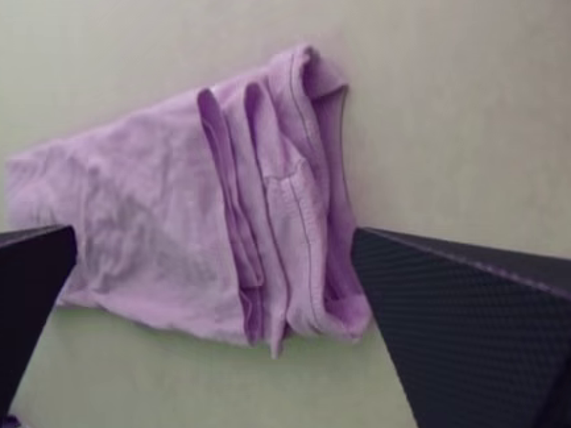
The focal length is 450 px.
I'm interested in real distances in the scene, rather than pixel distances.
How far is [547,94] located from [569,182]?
40 millimetres

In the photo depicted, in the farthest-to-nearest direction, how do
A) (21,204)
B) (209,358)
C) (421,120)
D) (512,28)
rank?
(21,204) > (209,358) > (421,120) > (512,28)

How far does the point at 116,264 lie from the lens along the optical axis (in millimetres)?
307

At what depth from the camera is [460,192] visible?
0.671 ft

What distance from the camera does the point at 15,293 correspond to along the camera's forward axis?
0.073m

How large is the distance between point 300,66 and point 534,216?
0.135 meters

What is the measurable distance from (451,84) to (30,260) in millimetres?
188

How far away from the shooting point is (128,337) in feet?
1.141

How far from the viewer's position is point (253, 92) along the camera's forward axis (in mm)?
221

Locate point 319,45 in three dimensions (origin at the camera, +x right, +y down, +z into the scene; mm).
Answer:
(20, -88, 228)

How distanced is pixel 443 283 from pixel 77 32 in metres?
0.373

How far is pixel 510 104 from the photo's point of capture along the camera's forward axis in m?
0.185

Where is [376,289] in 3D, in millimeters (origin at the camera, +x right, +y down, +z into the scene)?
(21, 18, 103)

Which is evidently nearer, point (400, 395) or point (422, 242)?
point (422, 242)

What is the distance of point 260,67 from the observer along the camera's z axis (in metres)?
0.234

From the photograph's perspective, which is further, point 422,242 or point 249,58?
point 249,58

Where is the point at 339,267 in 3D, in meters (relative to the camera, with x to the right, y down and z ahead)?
(0.029, 0.029, 0.237)

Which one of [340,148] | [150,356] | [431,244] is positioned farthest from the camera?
[150,356]

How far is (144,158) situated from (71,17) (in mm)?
193

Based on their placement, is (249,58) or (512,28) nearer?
(512,28)

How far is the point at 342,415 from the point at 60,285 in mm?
211

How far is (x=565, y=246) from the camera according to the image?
0.596ft

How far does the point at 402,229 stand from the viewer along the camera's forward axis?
0.222 m
